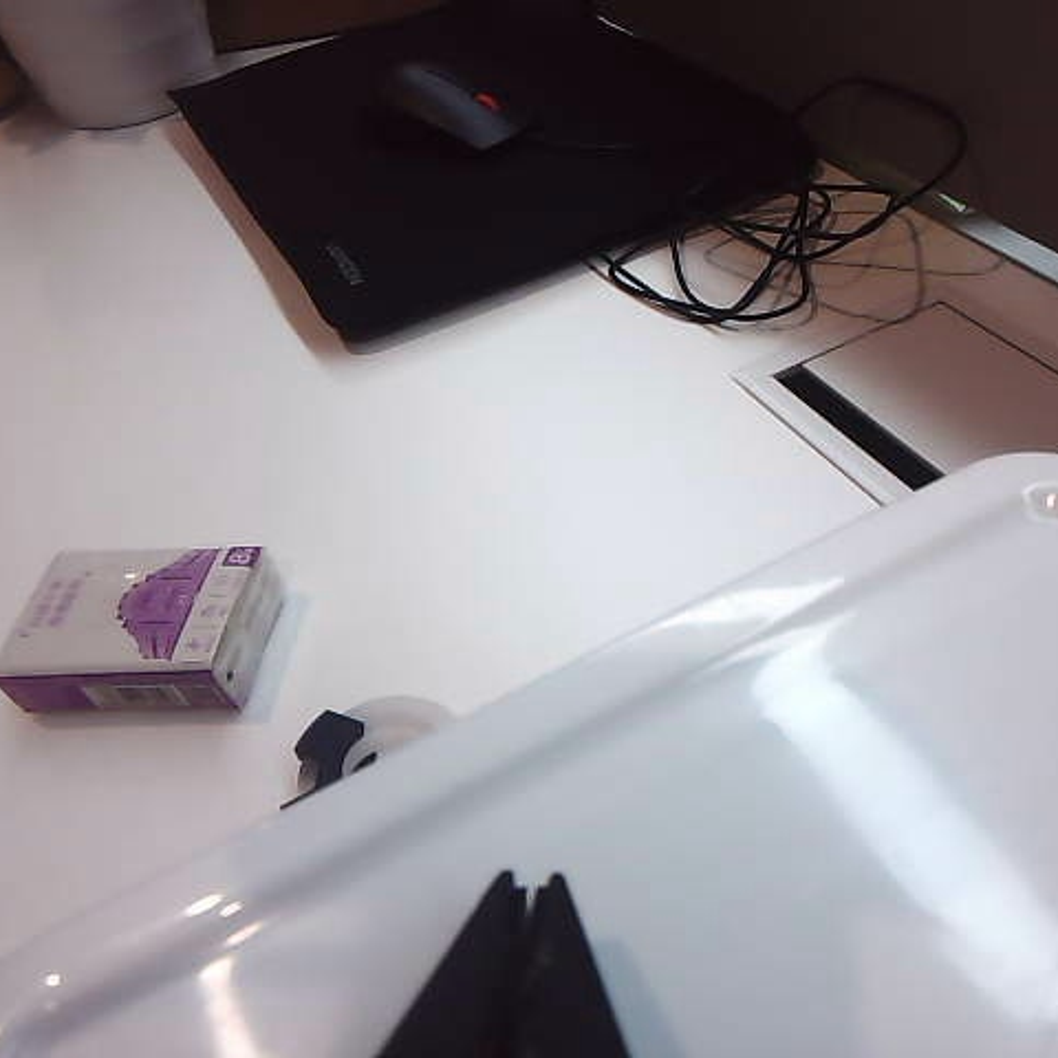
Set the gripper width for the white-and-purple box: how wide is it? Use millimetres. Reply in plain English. My estimate is 56 mm.
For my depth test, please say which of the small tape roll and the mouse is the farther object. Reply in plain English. The mouse is deeper.
